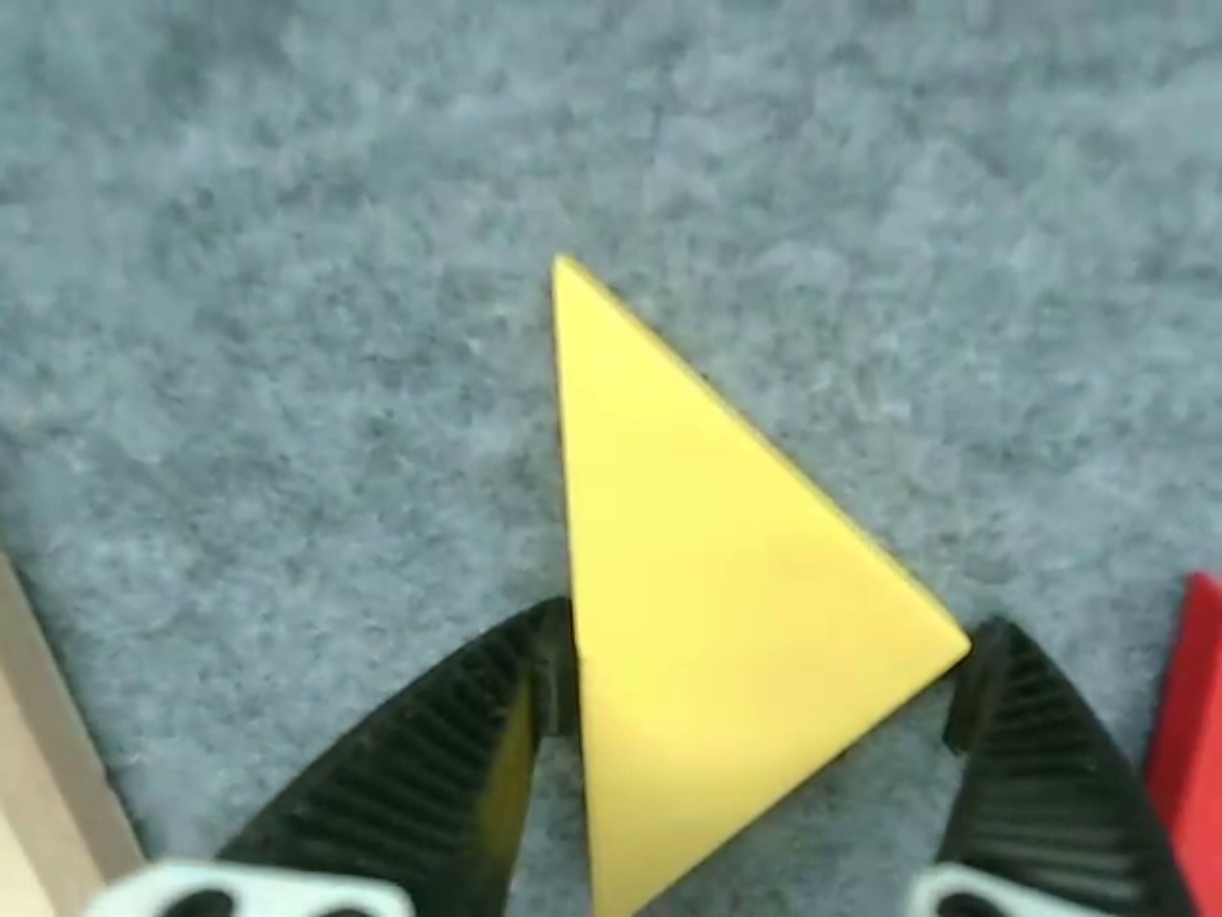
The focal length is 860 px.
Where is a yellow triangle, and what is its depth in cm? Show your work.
Position in the image: (753, 635)
Edge pixels: (572, 588), (898, 566)
Size in pixels = sqrt((898 - 572)**2 + (588 - 566)**2) = 327 px
Real size ~ 3.9 cm
Depth = focal length * real size / size in pixels = 860 * 3.9 / 327 = 10.3 cm
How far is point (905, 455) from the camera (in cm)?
10.4
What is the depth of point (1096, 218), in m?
0.093
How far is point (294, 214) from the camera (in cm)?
9.5
